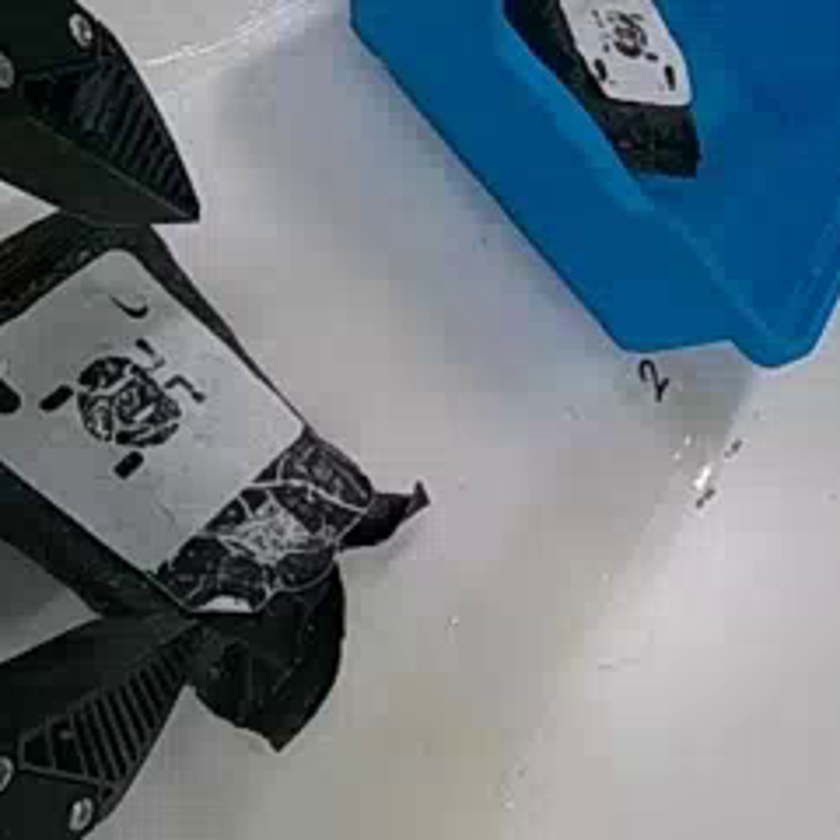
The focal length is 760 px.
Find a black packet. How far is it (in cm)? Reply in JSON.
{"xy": [57, 358], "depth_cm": 17.5}
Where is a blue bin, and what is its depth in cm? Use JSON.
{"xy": [764, 257], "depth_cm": 34.1}
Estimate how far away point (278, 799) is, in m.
0.20
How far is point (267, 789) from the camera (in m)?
0.20
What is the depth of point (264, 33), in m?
0.28
